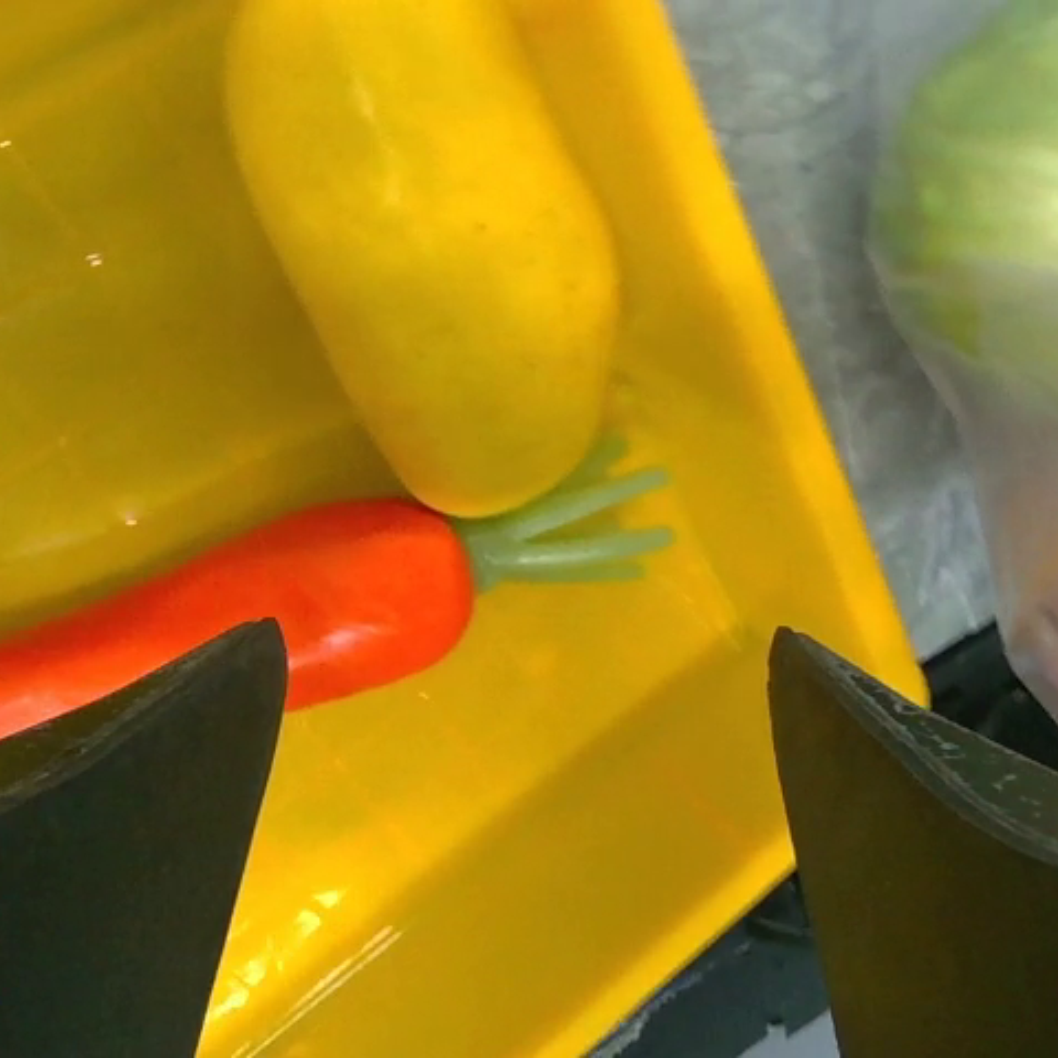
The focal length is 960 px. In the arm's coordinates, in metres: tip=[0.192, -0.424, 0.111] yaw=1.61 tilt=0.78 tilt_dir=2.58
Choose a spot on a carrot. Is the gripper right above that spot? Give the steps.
Carrot: at (362, 571)
Going straight down, the gripper lands at: (403, 554)
Offset right in the picture ≈ -0.008 m
Offset up in the picture ≈ -0.004 m
Picture right, in the arm's axes = (cos(yaw), sin(yaw)) = (cos(1.61), sin(1.61)) = (-0.039, 0.999)
Picture up, in the arm's axes = (-sin(yaw), cos(yaw)) = (-0.999, -0.039)
Move = offset right × picture right + offset up × picture up = -0.008 × (-0.039, 0.999) + (-0.004) × (-0.999, -0.039) = (0.004, -0.008) m
Goal = tip + move = (0.192, -0.424) + (0.004, -0.008) = (0.196, -0.432) m
Length of the move = √(0.004² + (-0.008)²) = 0.009 m
Lined up (within 0.02 m)? 0.009 < 0.02, so yes
